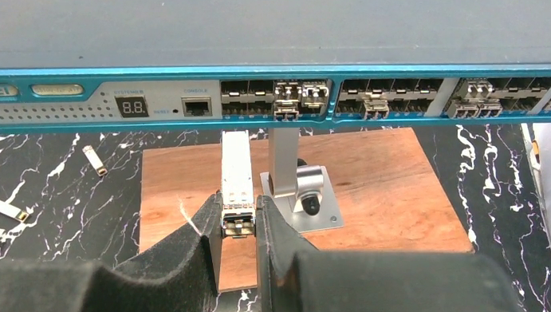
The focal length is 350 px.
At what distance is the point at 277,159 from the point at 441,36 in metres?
0.221

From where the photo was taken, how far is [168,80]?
0.172 m

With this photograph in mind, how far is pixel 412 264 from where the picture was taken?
0.112ft

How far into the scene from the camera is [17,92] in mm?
170

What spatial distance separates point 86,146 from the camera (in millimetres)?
519

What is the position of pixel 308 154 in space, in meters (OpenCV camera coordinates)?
(0.050, -0.002, 0.539)

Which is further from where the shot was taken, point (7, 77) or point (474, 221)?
point (474, 221)

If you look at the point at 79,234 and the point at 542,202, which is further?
the point at 542,202

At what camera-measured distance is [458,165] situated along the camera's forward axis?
22.44 inches

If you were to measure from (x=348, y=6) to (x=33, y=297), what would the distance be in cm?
23.6

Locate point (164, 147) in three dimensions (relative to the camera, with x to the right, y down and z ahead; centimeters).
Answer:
(-17.5, -1.4, 53.7)

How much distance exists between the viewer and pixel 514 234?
0.506 metres

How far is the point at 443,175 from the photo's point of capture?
1.819 ft

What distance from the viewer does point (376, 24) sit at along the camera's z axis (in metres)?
0.213

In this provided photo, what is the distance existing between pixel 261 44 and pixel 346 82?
52 mm

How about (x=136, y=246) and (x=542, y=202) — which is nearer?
(x=136, y=246)

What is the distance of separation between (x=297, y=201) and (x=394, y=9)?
26.9 centimetres

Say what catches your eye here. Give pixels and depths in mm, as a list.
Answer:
- brown wooden board (381, 175): 530 mm
- black white-veined desk (38, 167): 494 mm
- dark square sockets (248, 92): 188 mm
- small silver metal plug (237, 176): 147 mm
